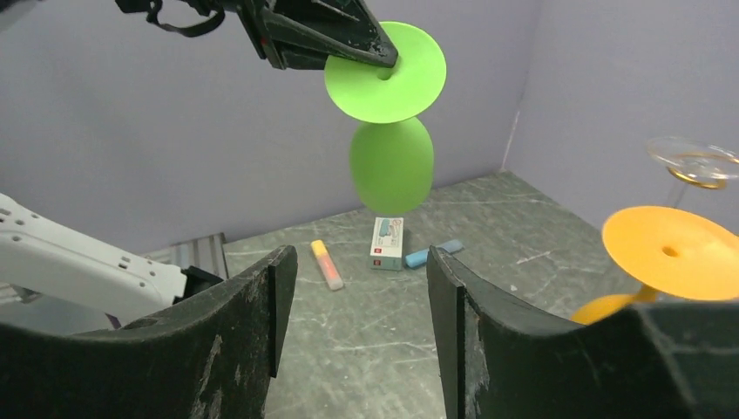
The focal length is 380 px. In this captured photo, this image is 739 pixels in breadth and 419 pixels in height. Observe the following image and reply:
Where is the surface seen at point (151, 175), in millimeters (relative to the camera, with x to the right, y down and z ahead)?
(-381, -54, 635)

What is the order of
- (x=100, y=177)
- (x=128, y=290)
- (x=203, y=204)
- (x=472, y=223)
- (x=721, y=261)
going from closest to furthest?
(x=721, y=261) → (x=128, y=290) → (x=100, y=177) → (x=203, y=204) → (x=472, y=223)

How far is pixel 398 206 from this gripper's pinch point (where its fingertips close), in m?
0.181

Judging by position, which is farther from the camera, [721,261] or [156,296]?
[156,296]

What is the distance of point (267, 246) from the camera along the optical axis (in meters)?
0.724

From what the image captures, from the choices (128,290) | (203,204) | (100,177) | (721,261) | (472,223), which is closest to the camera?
(721,261)

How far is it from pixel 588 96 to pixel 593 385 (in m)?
0.831

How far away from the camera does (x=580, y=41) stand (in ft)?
2.364

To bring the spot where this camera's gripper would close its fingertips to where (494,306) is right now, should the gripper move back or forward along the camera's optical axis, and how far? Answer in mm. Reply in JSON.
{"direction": "back", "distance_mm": 67}

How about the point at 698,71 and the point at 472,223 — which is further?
the point at 472,223

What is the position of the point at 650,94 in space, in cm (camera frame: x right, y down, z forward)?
(46.0, -18.9, 62.7)

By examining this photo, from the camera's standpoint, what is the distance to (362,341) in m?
0.550

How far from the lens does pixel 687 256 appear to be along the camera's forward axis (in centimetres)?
21.9

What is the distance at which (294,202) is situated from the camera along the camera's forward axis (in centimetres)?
77.7

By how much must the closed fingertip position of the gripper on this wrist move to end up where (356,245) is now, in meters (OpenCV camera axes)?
(-0.032, 0.054, 0.578)

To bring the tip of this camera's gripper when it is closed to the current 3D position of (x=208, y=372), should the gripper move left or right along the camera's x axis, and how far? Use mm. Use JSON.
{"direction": "left", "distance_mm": 26}

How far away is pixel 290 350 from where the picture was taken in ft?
1.763

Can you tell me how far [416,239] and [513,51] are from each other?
0.463 m

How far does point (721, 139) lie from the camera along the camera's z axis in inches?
21.72

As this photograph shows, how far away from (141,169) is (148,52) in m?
0.190

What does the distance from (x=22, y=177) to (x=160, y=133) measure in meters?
0.203

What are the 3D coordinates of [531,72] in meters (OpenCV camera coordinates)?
(0.351, -0.307, 0.852)

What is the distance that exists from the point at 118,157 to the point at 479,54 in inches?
27.37

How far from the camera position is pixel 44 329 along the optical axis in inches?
21.93

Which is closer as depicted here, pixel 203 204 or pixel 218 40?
pixel 218 40

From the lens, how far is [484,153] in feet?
3.087

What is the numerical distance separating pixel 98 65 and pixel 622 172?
34.72 inches
